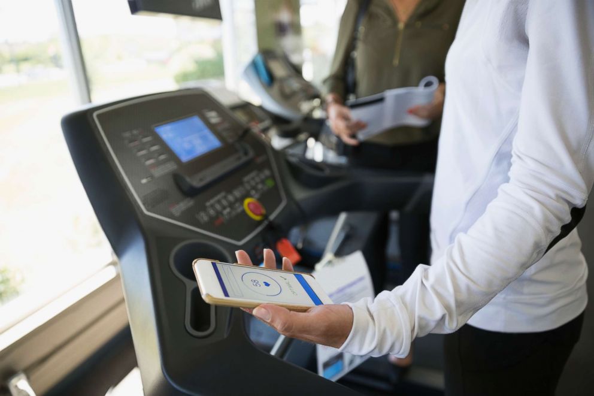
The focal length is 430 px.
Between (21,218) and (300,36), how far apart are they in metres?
2.84

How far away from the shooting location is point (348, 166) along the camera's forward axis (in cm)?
138

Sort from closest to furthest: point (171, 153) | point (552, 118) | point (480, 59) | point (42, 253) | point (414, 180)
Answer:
1. point (552, 118)
2. point (480, 59)
3. point (171, 153)
4. point (414, 180)
5. point (42, 253)

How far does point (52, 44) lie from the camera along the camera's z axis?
57.5 inches

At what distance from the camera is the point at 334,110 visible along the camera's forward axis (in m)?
1.44

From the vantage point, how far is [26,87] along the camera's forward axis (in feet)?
4.76

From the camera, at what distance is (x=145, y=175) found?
2.78ft

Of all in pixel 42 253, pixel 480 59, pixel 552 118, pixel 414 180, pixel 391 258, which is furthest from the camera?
pixel 391 258

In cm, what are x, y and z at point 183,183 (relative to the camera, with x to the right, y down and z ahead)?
(-24, -3, 89)

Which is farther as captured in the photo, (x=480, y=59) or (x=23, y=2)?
(x=23, y=2)

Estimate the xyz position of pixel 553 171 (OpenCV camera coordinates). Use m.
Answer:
(0.31, -0.03, 0.51)

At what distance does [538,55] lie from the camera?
50 centimetres

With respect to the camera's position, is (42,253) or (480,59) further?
(42,253)

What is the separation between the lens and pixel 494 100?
0.63 metres

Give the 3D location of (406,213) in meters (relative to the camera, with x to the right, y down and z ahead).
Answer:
(0.36, 0.05, 1.39)

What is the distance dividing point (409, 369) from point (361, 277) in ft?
2.54

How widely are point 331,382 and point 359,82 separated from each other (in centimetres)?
115

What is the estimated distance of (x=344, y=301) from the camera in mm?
1041

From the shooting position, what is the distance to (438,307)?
54 centimetres

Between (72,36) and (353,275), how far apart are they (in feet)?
3.86

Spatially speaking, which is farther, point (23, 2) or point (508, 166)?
point (23, 2)

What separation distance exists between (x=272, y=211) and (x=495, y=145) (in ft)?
1.76

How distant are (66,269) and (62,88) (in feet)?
2.07
